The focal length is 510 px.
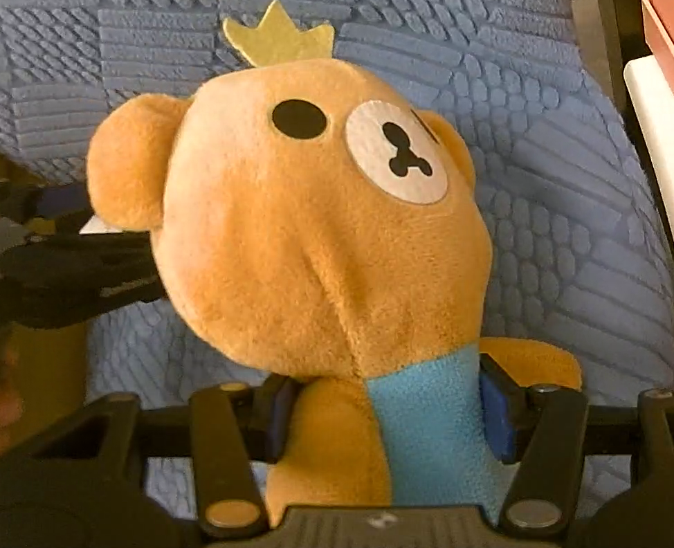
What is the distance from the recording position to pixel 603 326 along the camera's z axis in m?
0.190

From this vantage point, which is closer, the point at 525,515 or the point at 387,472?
the point at 525,515

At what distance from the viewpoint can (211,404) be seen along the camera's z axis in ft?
0.306

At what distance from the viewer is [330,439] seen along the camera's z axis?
105 millimetres

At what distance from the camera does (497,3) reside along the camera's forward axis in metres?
0.207

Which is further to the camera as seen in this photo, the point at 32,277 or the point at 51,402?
the point at 51,402

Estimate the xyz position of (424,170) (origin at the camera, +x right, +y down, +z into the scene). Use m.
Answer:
(0.021, -0.025, 0.119)

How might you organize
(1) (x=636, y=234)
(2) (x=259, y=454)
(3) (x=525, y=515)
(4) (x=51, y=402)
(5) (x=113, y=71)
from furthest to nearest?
1. (4) (x=51, y=402)
2. (5) (x=113, y=71)
3. (1) (x=636, y=234)
4. (2) (x=259, y=454)
5. (3) (x=525, y=515)

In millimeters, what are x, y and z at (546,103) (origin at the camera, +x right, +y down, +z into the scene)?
(103, -85, 229)

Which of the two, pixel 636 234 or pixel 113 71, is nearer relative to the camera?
pixel 636 234

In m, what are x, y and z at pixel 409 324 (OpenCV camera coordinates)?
(0.016, 0.011, 0.110)

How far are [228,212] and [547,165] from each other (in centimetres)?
16.9

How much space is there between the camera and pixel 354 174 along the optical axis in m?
0.111

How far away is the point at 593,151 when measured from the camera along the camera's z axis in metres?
0.213

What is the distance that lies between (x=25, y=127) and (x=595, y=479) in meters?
0.373

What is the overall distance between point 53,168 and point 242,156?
0.951 ft

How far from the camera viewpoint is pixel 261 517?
2.35 inches

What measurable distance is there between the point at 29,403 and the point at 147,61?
0.793 feet

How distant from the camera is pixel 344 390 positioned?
0.111 metres

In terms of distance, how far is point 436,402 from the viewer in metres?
0.109

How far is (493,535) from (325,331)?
62 mm

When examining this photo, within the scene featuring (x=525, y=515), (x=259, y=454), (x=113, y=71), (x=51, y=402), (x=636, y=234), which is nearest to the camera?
(x=525, y=515)

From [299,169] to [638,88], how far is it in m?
0.203
